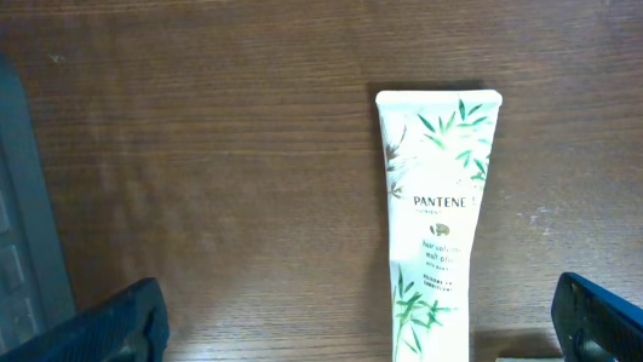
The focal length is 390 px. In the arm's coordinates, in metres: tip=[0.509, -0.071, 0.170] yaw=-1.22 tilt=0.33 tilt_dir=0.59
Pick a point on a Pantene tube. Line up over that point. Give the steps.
Pantene tube: at (437, 122)
Spot straight below the gripper: (381, 172)
Error right in the image ≈ 0.034 m
Error up in the image ≈ 0.035 m
Image right, in the arm's axes = (cos(yaw), sin(yaw)) = (cos(-1.22), sin(-1.22)) = (0.344, -0.939)
Image up, in the arm's axes = (-sin(yaw), cos(yaw)) = (0.939, 0.344)
Move = error right * image right + error up * image up = 0.034 * (0.344, -0.939) + 0.035 * (0.939, 0.344) = (0.045, -0.020) m
Target = tip + move = (0.509, -0.071) + (0.045, -0.020) = (0.554, -0.091) m
Distance to move = sqrt(0.045^2 + (-0.020)^2) = 0.049 m
Already lined up (within 0.02 m)? 0.049 >= 0.02, so no
